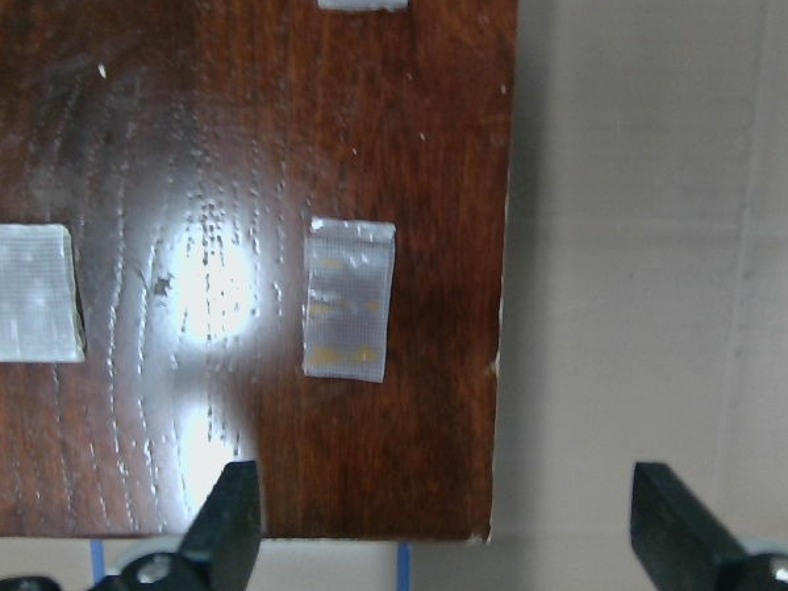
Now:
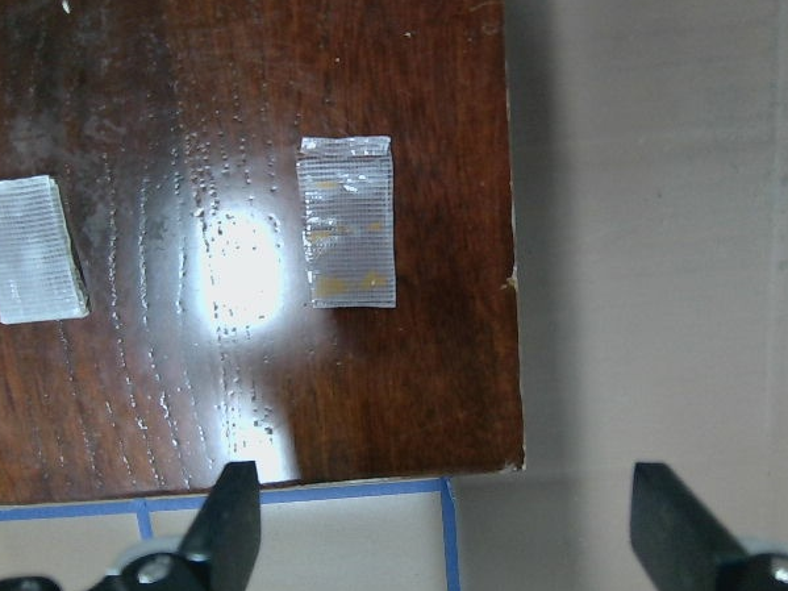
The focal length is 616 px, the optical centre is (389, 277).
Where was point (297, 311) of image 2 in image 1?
[288, 374]
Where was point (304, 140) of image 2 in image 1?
[314, 219]
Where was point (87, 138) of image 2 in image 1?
[105, 194]
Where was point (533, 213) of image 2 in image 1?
[511, 282]
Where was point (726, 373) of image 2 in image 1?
[677, 450]
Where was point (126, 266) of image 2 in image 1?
[128, 317]
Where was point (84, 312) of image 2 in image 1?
[81, 357]
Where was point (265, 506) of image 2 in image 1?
hidden
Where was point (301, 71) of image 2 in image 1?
[319, 156]
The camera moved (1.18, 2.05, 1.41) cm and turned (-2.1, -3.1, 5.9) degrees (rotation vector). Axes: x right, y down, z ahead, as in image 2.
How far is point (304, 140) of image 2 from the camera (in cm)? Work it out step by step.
In image 1: (314, 219)
Lens distortion: small
Without the rotation = (314, 219) rotated by (2.1, 3.1, -5.9) degrees = (341, 203)
Parallax in y = 203 - 140 = 63 px
Pixels from centre = 203 - 277 = -74 px
Depth = (focal length * move down - pixels from centre * move ahead) / parallax = (616 * 2.05 - (-74) * 1.41) / 63 = (1262.8 - (-104.34)) / 63 = 1367.14 / 63 = 21.7 cm
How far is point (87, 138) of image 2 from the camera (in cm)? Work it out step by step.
In image 1: (105, 194)
Lens distortion: small
Without the rotation = (105, 194) rotated by (2.1, 3.1, -5.9) degrees = (135, 201)
Parallax in y = 201 - 138 = 63 px
Pixels from centre = 201 - 277 = -76 px
Depth = (focal length * move down - pixels from centre * move ahead) / parallax = (616 * 2.05 - (-76) * 1.41) / 63 = (1262.8 - (-107.16)) / 63 = 1369.96 / 63 = 21.7 cm
